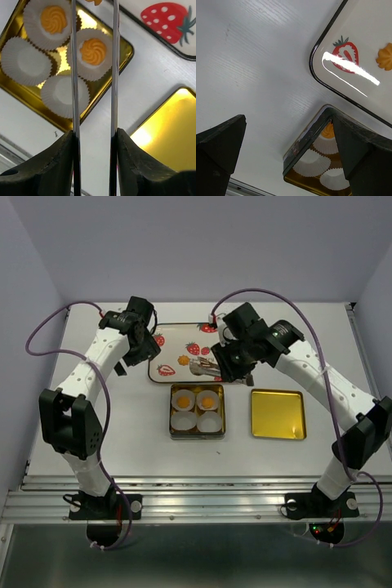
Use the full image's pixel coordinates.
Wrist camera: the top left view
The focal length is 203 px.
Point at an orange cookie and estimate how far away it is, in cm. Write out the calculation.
Pixel: (53, 19)
Edge pixels: (41, 22), (65, 16)
Apparent size = sqrt((65 - 41)**2 + (22 - 16)**2) = 25 px
True size ~ 3.8 cm
Distance from the camera = focal length * true size / apparent size = 203 * 3.8 / 25 = 30.9 cm
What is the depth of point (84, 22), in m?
0.303
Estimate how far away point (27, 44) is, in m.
0.318
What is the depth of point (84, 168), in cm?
40.7
